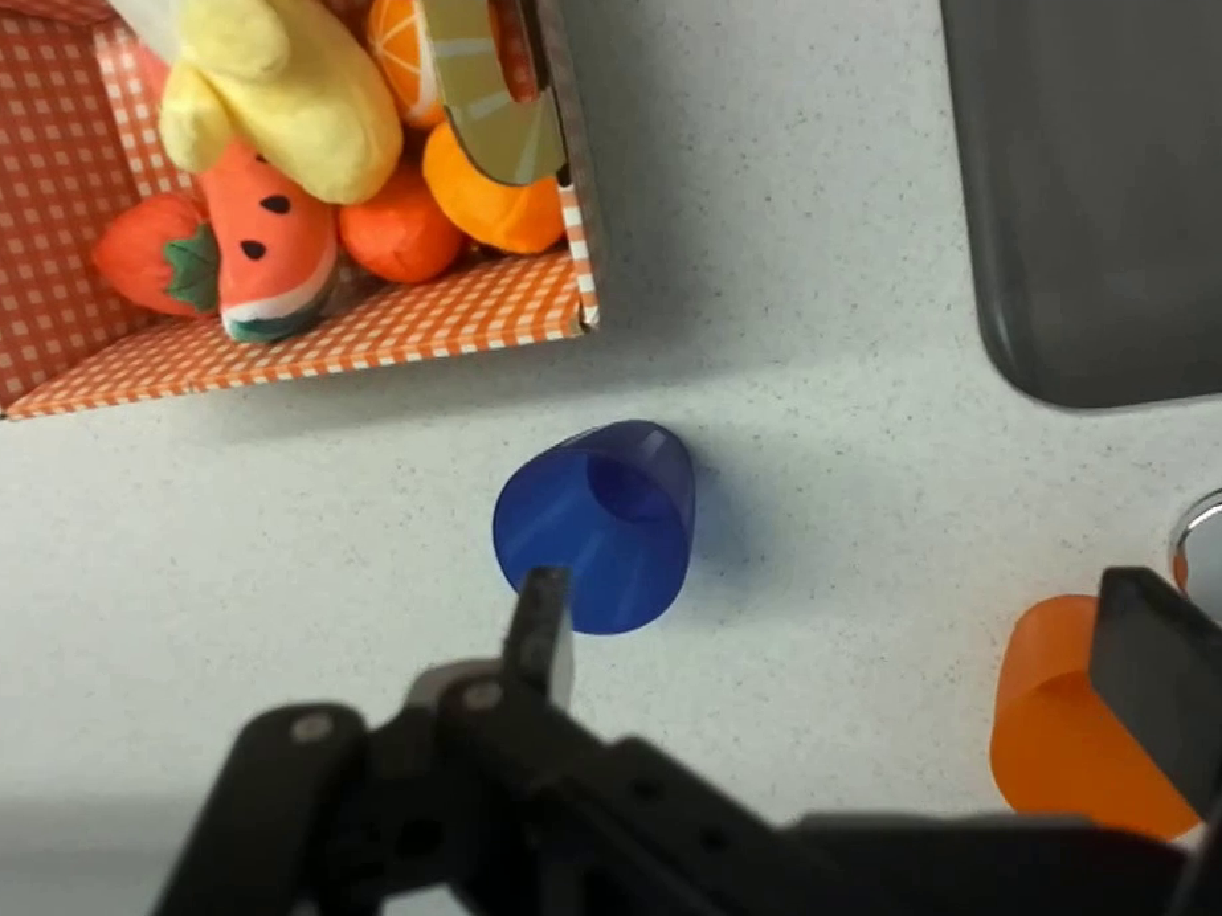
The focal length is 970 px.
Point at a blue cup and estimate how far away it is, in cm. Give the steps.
Position in the image: (599, 501)
Endpoints: (593, 430), (593, 633)
Size in pixels = 633 - 430 = 203 px
Actual size ~ 8.2 cm
Depth = focal length * actual size / size in pixels = 970 * 8.2 / 203 = 39.2 cm
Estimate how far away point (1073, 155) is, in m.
0.35
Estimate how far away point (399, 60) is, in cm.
34.5
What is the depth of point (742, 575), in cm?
44.5
